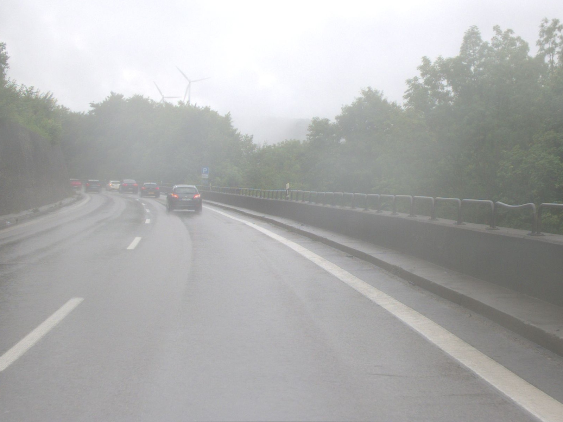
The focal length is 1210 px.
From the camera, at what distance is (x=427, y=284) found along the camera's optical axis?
1790 cm

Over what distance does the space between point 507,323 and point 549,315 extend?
1.53 feet

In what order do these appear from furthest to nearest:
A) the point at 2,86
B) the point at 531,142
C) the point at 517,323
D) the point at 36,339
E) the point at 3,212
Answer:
the point at 531,142
the point at 2,86
the point at 3,212
the point at 517,323
the point at 36,339

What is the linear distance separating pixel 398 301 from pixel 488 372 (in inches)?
222

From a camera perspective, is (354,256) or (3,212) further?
(3,212)

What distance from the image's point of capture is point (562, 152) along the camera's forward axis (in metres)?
45.9

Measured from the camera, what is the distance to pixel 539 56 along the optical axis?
58.8 meters

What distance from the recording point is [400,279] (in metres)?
19.2

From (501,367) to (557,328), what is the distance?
1528 mm

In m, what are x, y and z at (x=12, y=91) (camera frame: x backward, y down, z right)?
(-52.42, -5.17, -11.73)

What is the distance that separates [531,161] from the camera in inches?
1964

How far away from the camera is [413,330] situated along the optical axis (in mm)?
12648

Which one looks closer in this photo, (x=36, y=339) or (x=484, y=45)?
(x=36, y=339)

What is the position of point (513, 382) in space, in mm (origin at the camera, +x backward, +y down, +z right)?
(-9601, 1357, 1843)

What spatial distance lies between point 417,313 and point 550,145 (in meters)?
33.8

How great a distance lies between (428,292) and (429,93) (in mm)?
43733

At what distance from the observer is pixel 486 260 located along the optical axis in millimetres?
17335

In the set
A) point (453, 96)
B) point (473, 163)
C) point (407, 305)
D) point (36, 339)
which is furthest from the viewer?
point (473, 163)

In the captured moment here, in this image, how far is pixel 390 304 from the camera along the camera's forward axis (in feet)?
50.4

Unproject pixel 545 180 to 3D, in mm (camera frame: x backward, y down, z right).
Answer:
(-44957, -1139, 9841)

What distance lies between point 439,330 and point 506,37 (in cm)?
5189

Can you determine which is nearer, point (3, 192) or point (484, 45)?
point (3, 192)

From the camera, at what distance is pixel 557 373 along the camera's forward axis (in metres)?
10.0
